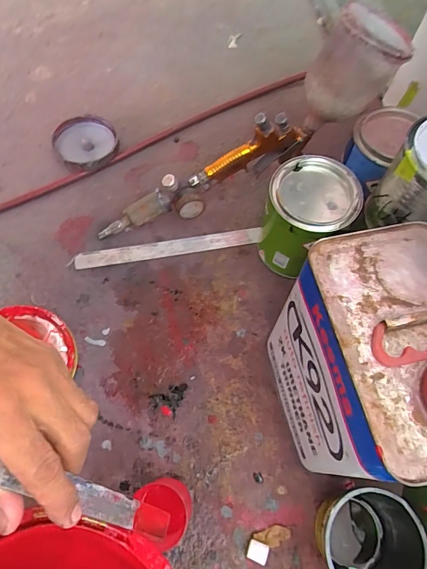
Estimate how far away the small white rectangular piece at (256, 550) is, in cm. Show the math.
Edges: (247, 547), (268, 557)
Actual size ~ 2.4 cm
Size in the image = sqrt((268 - 247)**2 + (557 - 547)**2) = 23 px
Focal length ~ 380 px
Distance from the camera = focal length * actual size / size in the image = 380 * 2.4 / 23 = 39.7 cm
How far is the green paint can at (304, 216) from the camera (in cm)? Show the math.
Edges: (262, 262), (352, 172)
Actual size ~ 17.0 cm
Size in the image = sqrt((352 - 262)**2 + (262 - 172)**2) = 127 px
Distance from the camera = focal length * actual size / size in the image = 380 * 17.0 / 127 = 50.9 cm
